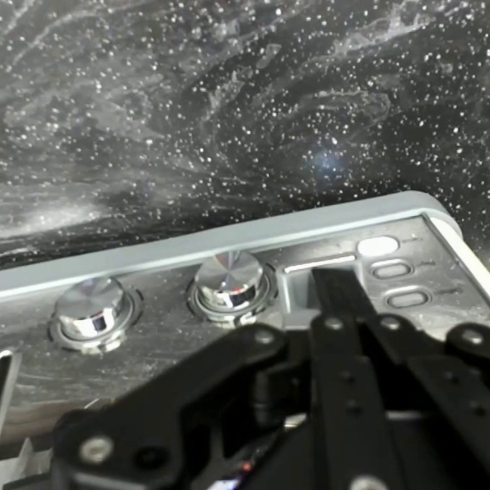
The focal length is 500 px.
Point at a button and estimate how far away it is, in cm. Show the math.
Location: (378, 246)
Edges: (356, 250), (398, 243)
Span in pixels = √((398 - 356)² + (250 - 243)²) = 43 px
Physical span ≈ 1.9 cm
Depth = focal length × physical span / span in pixels = 500 × 1.9 / 43 = 22.1 cm
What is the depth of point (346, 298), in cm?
14.5
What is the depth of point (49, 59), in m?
0.198
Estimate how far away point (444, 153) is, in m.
0.240
